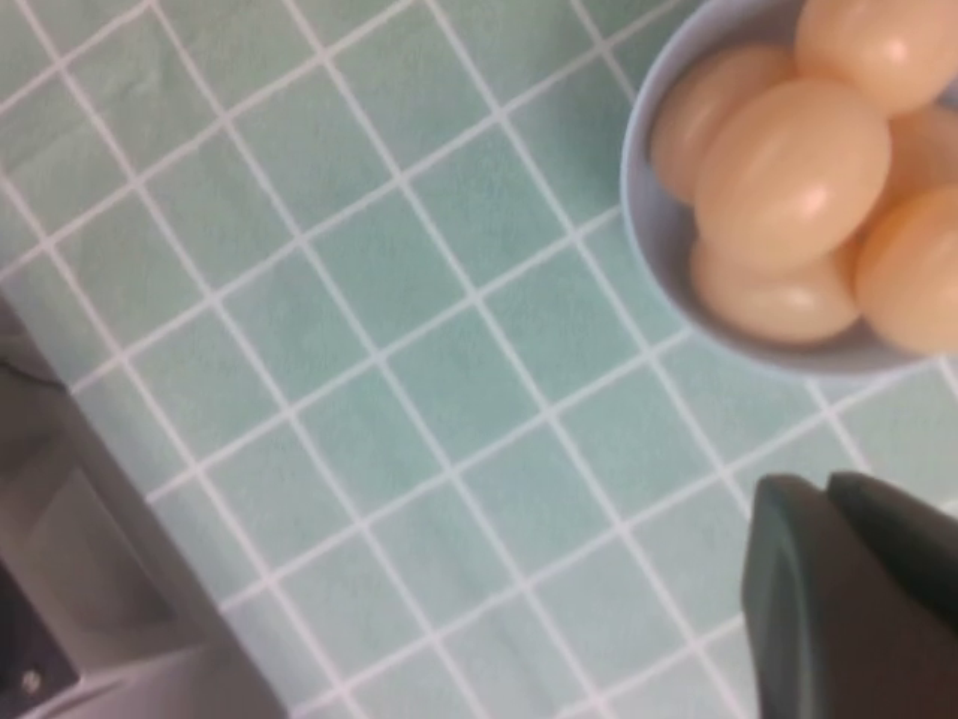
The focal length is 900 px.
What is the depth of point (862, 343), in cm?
26.7
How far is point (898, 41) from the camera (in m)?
0.23
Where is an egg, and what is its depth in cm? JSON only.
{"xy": [794, 176], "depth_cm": 22.3}
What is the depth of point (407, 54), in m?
0.30
